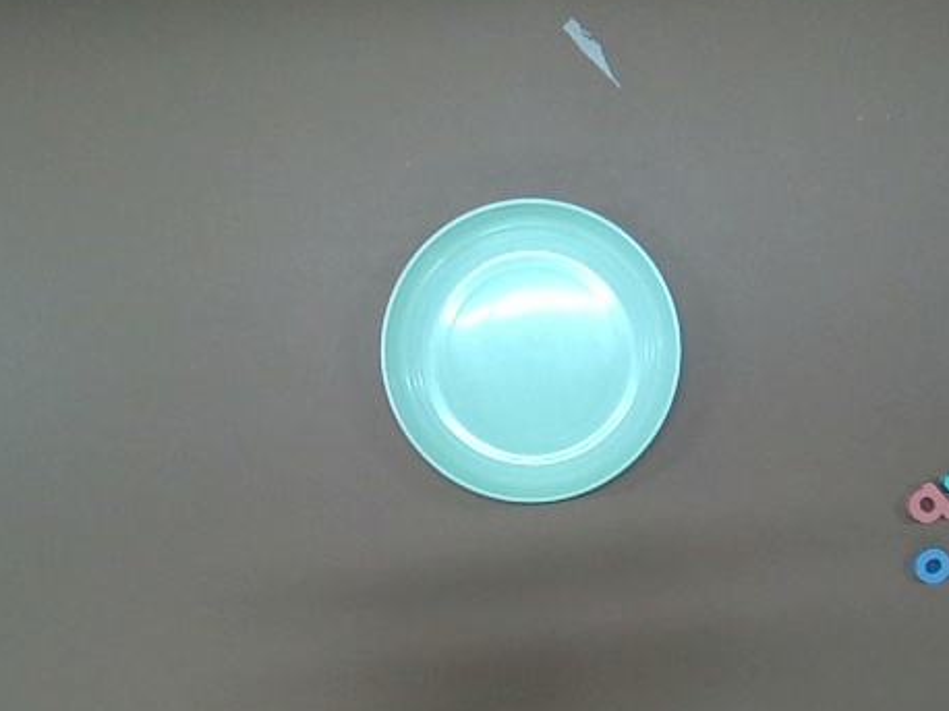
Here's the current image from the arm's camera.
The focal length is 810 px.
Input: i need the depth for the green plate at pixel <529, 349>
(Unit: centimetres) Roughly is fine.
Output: 55 centimetres
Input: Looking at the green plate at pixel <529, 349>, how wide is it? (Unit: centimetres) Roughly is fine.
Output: 20 centimetres
